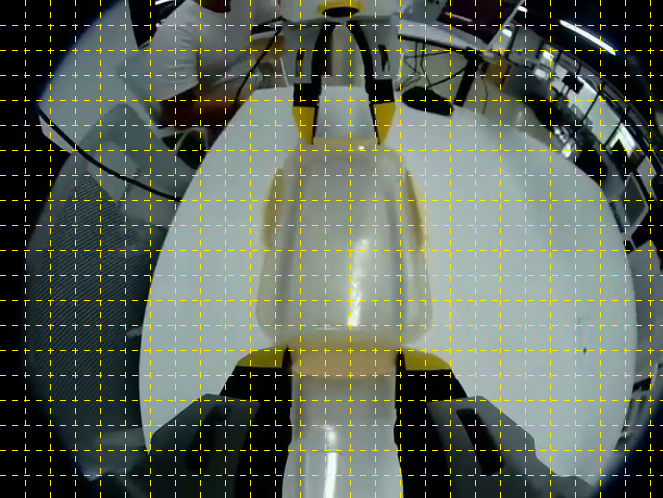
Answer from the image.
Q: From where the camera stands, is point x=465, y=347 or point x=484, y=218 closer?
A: point x=465, y=347
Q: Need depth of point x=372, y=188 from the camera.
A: 17.2 centimetres
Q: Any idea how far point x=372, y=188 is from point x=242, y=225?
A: 13.3 centimetres
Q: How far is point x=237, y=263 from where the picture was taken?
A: 19.0 centimetres
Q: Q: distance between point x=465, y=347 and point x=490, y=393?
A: 6.2 centimetres
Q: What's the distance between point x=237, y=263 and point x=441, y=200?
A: 22.5 centimetres
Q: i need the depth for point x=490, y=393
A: 13.9 centimetres
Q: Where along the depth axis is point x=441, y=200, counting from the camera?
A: 22.5 centimetres
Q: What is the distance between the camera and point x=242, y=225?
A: 20.7 centimetres
